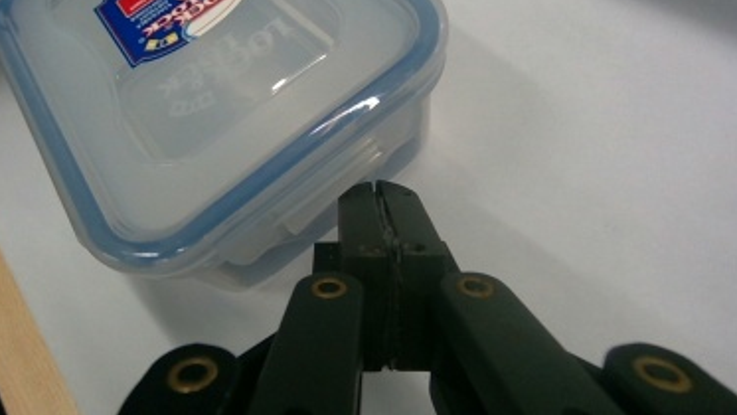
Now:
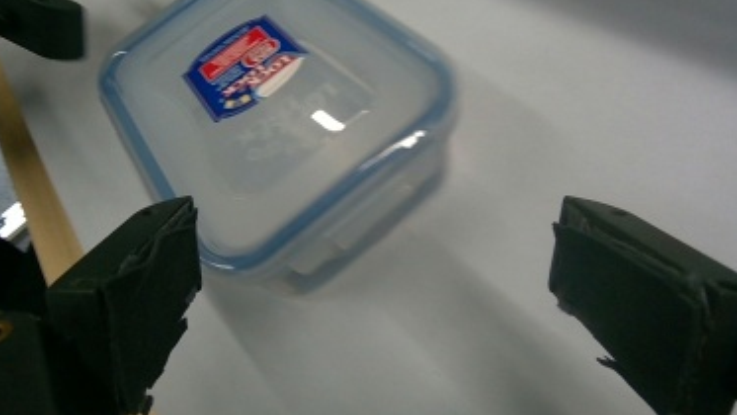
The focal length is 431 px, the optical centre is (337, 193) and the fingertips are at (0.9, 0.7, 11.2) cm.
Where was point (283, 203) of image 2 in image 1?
[218, 172]
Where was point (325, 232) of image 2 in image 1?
[269, 210]
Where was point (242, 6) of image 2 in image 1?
out of view
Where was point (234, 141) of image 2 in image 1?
[155, 91]
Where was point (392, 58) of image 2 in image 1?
out of view
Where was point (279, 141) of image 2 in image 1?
[213, 92]
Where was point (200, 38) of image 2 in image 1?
out of view
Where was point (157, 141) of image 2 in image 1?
[57, 92]
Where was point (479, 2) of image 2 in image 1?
out of view
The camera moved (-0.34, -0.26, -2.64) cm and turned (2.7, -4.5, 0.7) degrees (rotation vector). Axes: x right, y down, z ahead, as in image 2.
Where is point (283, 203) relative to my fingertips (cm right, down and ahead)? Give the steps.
Same point in image 1: (218, 172)
Lens distortion: small
With the camera's turn undone = (218, 172) rotated by (-2.7, 4.5, -0.7) degrees = (254, 194)
Parallax in x = 254 - 283 = -29 px
Pixels from centre = 254 - 337 = -83 px
Depth = (focal length · move right - pixels from centre · move ahead) / parallax = (431 · (-0.34) - (-83) · (-2.64)) / (-29) = (-146.54 - 219.12) / (-29) = -365.66 / (-29) = 12.6 cm
Right of the camera = (x - centre x) · depth / focal length = (283 - 337) · 12.6 / 431 = -1.6 cm
Down from the camera = (y - centre y) · depth / focal length = (203 - 193) · 12.6 / 431 = 0.3 cm
From the fingertips = (right, down, depth) - fingertips = (-1.6, 0.3, 12.6) - (0.9, 0.7, 11.2) = (-2.5, -0.4, 1.4) cm
Between the fingers? maybe
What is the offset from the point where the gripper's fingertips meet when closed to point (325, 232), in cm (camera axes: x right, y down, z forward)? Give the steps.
Same point in image 1: (269, 210)
Lens distortion: small
With the camera's turn undone = (269, 210) rotated by (-2.7, 4.5, -0.7) degrees = (304, 231)
Parallax in x = 304 - 325 = -21 px
Pixels from centre = 304 - 337 = -33 px
Depth = (focal length · move right - pixels from centre · move ahead) / parallax = (431 · (-0.34) - (-33) · (-2.64)) / (-21) = (-146.54 - 87.12) / (-21) = -233.66 / (-21) = 11.1 cm
Right of the camera = (x - centre x) · depth / focal length = (325 - 337) · 11.1 / 431 = -0.3 cm
Down from the camera = (y - centre y) · depth / focal length = (232 - 193) · 11.1 / 431 = 1.0 cm
From the fingertips = (right, down, depth) - fingertips = (-0.3, 1.0, 11.1) - (0.9, 0.7, 11.2) = (-1.2, 0.3, -0.1) cm
Between the fingers? yes
